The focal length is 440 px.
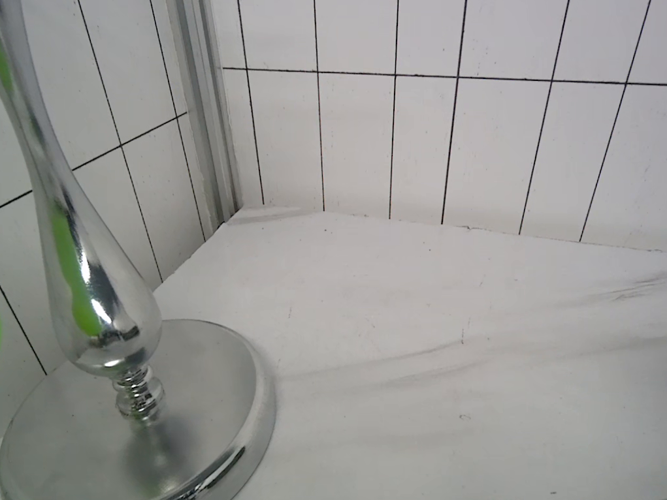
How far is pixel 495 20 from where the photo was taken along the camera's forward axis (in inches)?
14.81

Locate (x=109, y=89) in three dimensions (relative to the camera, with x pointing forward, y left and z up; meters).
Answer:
(0.365, 0.182, 0.121)

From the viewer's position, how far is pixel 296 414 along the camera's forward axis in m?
0.26

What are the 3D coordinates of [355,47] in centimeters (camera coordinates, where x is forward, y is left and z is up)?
(41.8, -2.1, 17.2)

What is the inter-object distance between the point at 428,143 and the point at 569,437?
274 millimetres

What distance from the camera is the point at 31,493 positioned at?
20.5 cm

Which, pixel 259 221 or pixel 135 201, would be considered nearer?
pixel 135 201

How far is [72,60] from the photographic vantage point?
333 mm

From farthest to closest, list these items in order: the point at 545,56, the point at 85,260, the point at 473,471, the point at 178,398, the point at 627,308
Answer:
the point at 545,56 > the point at 627,308 > the point at 178,398 > the point at 473,471 > the point at 85,260

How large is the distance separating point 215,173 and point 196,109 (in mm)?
66

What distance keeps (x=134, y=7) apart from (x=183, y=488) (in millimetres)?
359

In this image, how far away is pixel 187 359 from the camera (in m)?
0.28

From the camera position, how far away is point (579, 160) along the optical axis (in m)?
0.40

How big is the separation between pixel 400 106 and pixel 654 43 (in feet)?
0.66

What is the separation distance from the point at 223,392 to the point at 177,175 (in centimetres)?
26.8

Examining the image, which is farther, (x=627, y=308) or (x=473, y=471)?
(x=627, y=308)

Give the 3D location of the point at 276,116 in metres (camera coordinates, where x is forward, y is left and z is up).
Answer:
(0.468, 0.059, 0.128)

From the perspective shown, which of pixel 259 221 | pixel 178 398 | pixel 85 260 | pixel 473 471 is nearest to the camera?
pixel 85 260

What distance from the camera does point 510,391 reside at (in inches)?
10.71

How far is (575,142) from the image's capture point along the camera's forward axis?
0.39 meters

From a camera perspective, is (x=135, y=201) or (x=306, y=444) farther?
(x=135, y=201)

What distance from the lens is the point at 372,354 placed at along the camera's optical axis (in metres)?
0.30

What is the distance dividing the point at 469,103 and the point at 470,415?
26.6 cm
